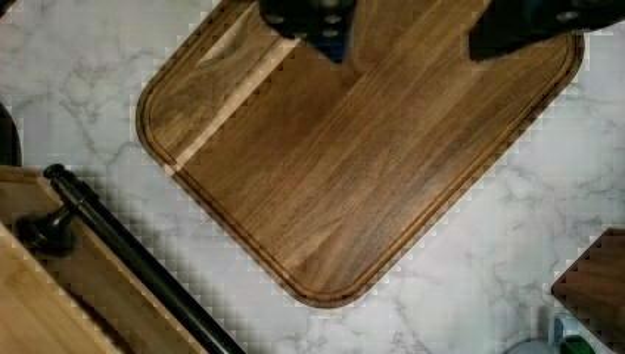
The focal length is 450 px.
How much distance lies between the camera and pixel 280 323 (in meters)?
0.46

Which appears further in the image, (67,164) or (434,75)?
(67,164)

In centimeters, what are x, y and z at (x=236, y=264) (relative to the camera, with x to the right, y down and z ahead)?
(-8.6, 9.6, 47.3)

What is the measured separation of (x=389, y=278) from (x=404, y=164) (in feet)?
0.38

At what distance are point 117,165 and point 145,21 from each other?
0.16m

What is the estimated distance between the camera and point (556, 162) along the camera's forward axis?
17.47 inches

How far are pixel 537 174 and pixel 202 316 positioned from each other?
339 millimetres

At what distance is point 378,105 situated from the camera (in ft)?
1.48

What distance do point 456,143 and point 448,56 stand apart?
0.281ft

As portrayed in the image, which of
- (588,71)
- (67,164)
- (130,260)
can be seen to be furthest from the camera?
(67,164)

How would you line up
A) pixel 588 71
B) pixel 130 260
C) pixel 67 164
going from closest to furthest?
pixel 130 260, pixel 588 71, pixel 67 164

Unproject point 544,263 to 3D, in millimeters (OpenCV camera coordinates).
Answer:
(218, 88, 443)

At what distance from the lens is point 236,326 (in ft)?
1.54

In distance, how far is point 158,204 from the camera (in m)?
0.49

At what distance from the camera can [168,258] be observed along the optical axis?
48.1 centimetres

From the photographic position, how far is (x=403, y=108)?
44.7 cm

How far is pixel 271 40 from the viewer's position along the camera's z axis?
1.533 feet

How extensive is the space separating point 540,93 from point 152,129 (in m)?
0.39

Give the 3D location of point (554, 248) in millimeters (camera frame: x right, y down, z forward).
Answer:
(228, 74, 443)

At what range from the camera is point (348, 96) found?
45.4cm

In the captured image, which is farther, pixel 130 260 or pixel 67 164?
pixel 67 164

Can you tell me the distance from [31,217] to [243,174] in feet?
0.62
